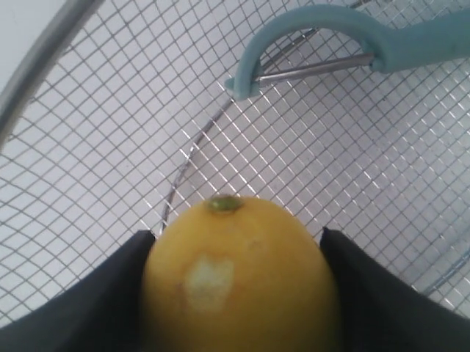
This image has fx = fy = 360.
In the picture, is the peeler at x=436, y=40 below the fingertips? No.
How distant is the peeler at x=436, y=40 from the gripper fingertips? 125 mm away.
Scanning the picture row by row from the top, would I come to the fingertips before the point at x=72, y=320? Yes.
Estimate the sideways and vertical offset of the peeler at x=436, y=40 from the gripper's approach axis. Shift 85 mm right and 65 mm up.
